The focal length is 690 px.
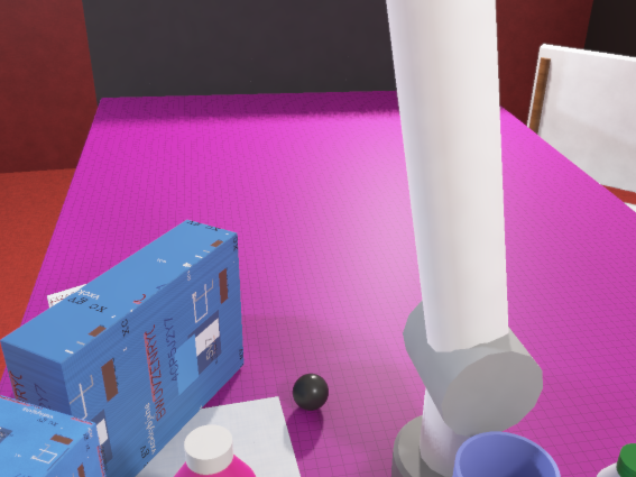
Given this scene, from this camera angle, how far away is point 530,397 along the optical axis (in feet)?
1.642

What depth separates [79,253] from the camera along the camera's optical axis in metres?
0.934

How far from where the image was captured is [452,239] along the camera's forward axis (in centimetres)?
43.9

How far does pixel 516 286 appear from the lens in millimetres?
870

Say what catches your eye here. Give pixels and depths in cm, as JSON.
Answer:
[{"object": "ball", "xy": [310, 392], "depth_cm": 64.9}, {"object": "box", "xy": [138, 346], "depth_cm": 55.4}]

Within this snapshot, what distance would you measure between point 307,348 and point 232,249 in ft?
0.548

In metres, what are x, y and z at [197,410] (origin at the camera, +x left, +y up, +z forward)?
(0.114, -0.164, 0.661)

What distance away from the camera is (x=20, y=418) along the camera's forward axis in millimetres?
429

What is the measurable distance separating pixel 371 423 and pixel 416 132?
13.42 inches

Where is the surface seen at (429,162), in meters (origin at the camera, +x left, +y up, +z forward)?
(-0.068, 0.047, 0.415)

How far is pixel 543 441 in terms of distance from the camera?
0.632 metres

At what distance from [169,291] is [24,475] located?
20.9 cm

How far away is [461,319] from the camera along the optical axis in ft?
1.545

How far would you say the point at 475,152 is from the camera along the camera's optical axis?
1.335 feet
